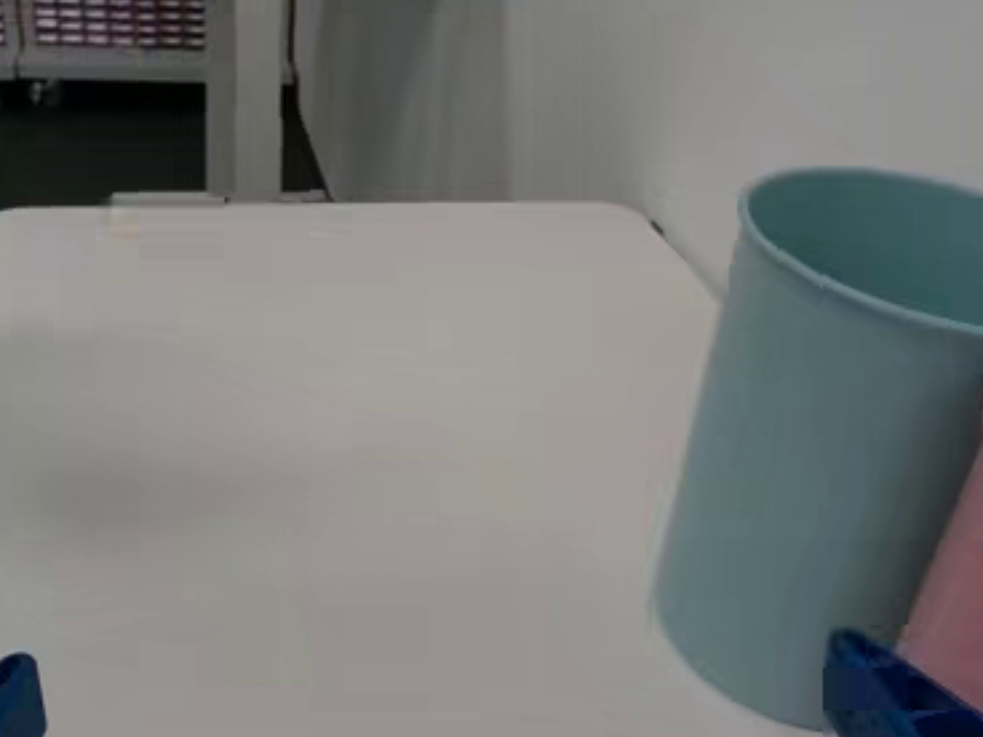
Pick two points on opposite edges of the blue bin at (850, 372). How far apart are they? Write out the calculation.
Physical span ≈ 26.4 cm
Edge pixels: (807, 724), (929, 182)
Span in the image = √((929 − 807)² + (724 − 182)²) = 556 px
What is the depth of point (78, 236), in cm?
86.8
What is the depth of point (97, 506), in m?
0.584
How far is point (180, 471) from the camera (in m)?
0.617
